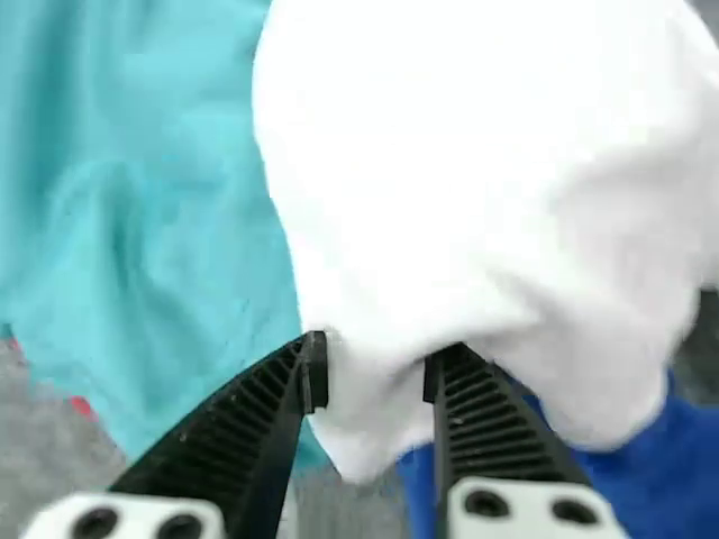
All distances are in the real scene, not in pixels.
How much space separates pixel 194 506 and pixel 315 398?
0.163ft

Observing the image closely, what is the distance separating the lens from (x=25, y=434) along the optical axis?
205 millimetres

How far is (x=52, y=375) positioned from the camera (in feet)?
0.641

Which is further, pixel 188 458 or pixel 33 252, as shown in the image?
pixel 33 252

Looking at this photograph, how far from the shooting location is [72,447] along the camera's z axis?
0.204 metres

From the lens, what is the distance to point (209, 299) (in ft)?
0.638

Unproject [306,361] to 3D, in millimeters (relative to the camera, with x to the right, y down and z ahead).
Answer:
(-9, 22, 116)

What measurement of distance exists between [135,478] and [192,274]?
120mm

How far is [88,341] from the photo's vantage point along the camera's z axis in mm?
192

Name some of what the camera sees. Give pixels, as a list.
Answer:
- white shirt (484, 191)
- teal shirt (124, 203)

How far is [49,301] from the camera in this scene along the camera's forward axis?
0.199 m

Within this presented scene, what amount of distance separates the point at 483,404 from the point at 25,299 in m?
0.184

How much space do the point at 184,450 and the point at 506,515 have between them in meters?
0.053

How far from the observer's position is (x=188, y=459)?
8.7 centimetres

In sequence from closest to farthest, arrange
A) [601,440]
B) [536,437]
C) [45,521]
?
[45,521], [536,437], [601,440]

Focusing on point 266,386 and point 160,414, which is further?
point 160,414

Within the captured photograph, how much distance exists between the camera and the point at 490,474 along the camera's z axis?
0.270ft

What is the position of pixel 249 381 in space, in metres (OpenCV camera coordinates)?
(-0.020, 0.025, 0.108)
